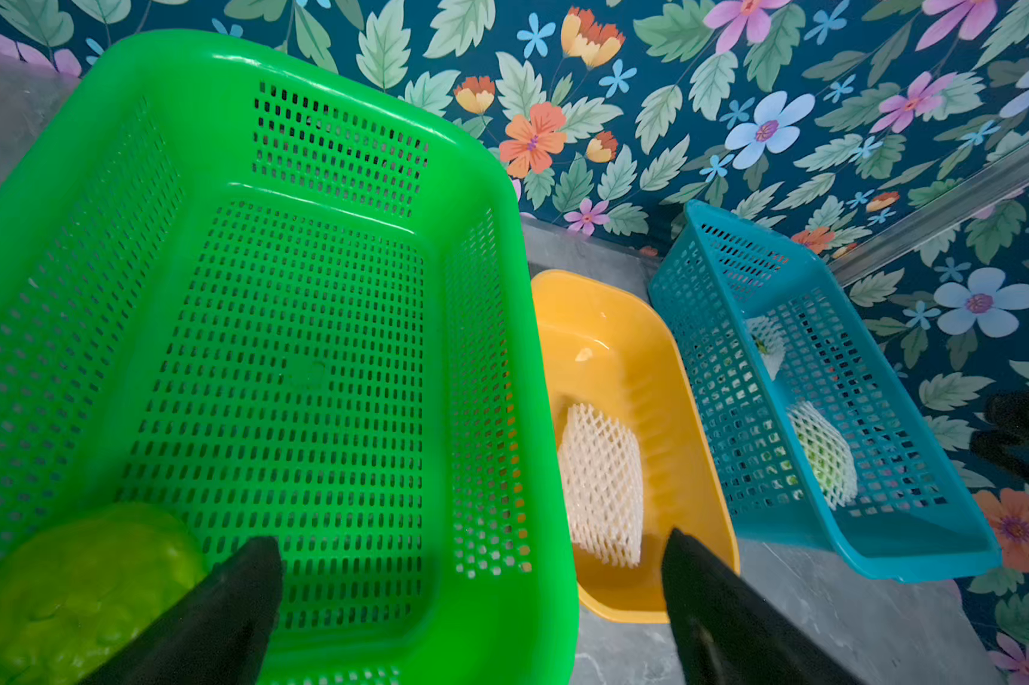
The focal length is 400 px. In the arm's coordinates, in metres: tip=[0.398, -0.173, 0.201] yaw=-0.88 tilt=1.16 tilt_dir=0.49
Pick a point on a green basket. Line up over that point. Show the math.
Green basket: at (329, 154)
Spot straight below the gripper: (345, 611)
Error right in the image ≈ -0.079 m
Error up in the image ≈ 0.282 m
Image right, in the arm's axes = (cos(yaw), sin(yaw)) = (cos(-0.88), sin(-0.88)) = (0.637, -0.771)
Image up, in the arm's axes = (-sin(yaw), cos(yaw)) = (0.771, 0.637)
Move = error right × image right + error up × image up = -0.079 × (0.637, -0.771) + 0.282 × (0.771, 0.637) = (0.167, 0.241) m
Target = tip + move = (0.398, -0.173) + (0.167, 0.241) = (0.565, 0.068) m
Distance to move = √(0.167² + 0.241²) = 0.293 m
Already lined up (within 0.02 m)? 0.293 ≥ 0.02, so no
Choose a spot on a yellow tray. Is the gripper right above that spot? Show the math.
Yellow tray: at (608, 315)
Spot straight below the gripper: (345, 611)
Error right in the image ≈ 0.201 m
Error up in the image ≈ 0.231 m
Image right, in the arm's axes = (cos(yaw), sin(yaw)) = (cos(-0.88), sin(-0.88)) = (0.637, -0.771)
Image up, in the arm's axes = (-sin(yaw), cos(yaw)) = (0.771, 0.637)
Move = error right × image right + error up × image up = 0.201 × (0.637, -0.771) + 0.231 × (0.771, 0.637) = (0.306, -0.008) m
Target = tip + move = (0.398, -0.173) + (0.306, -0.008) = (0.704, -0.181) m
Distance to move = √(0.306² + (-0.008)²) = 0.306 m
Lined up (within 0.02 m)? 0.306 ≥ 0.02, so no
